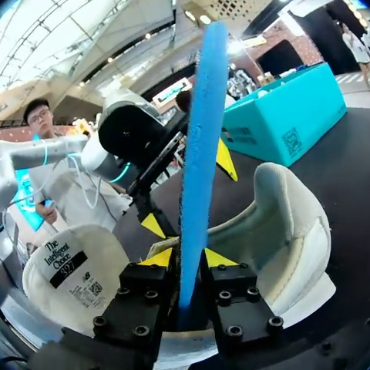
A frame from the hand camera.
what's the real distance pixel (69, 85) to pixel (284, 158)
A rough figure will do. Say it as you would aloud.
six hundred fifty-six centimetres
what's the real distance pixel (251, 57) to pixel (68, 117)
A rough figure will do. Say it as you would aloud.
seven hundred forty-three centimetres
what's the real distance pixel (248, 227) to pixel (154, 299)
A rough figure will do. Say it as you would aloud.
nine centimetres
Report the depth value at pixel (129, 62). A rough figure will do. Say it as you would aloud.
four hundred eighty-five centimetres
